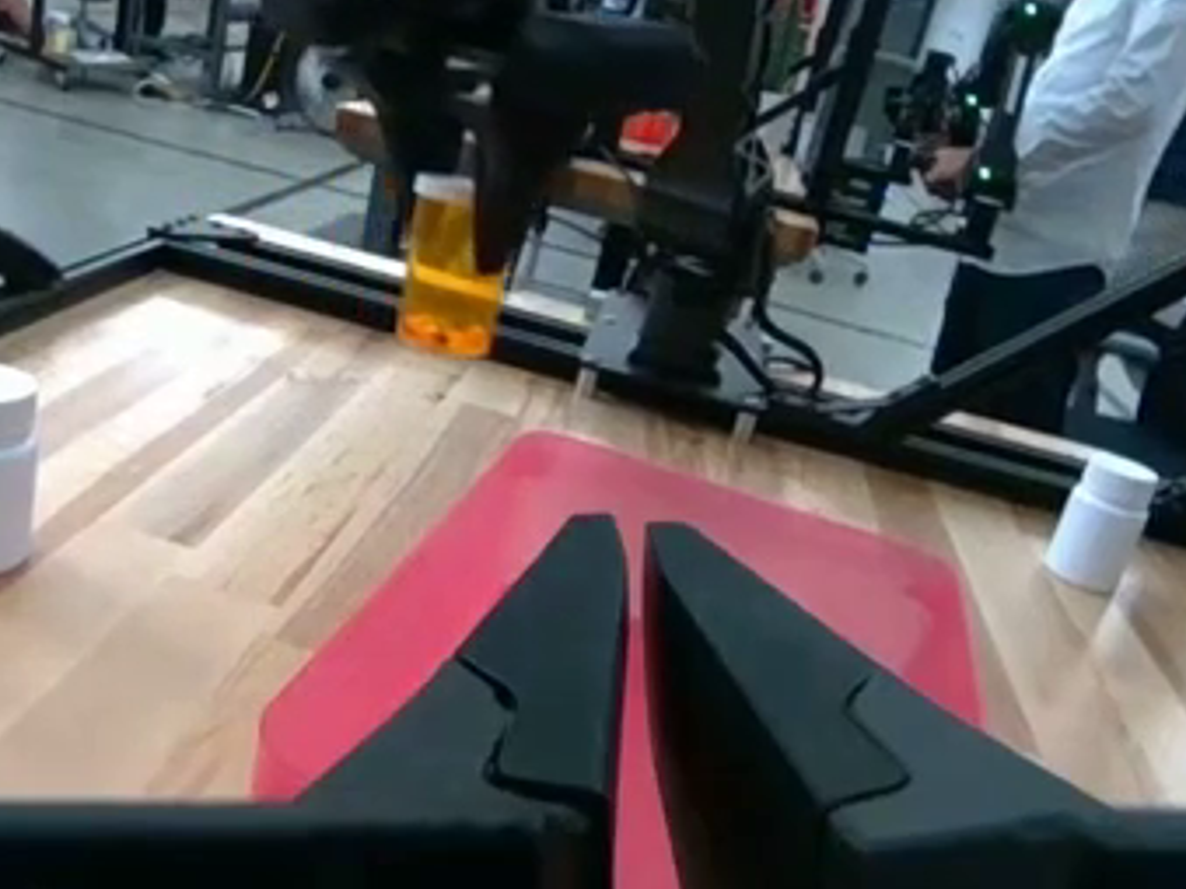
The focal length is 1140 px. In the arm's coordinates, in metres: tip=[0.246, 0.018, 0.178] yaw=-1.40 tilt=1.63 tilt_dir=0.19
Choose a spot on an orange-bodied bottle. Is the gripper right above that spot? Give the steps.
Orange-bodied bottle: pixel (449, 299)
Where the gripper would land: below the image
Gap right in the image ≈ -0.037 m
Gap up in the image ≈ 0.346 m
Image right, in the arm's axes = (cos(yaw), sin(yaw)) = (cos(-1.40), sin(-1.40)) = (0.170, -0.985)
Image up, in the arm's axes = (-sin(yaw), cos(yaw)) = (0.985, 0.170)
Move = gap right · image right + gap up · image up = -0.037 · (0.170, -0.985) + 0.346 · (0.985, 0.170) = (0.335, 0.095) m
New position = tip + move = (0.246, 0.018) + (0.335, 0.095) = (0.581, 0.113) m
Distance to move = √(0.335² + 0.095²) = 0.348 m
Lined up (within 0.02 m)? 0.348 ≥ 0.02, so no
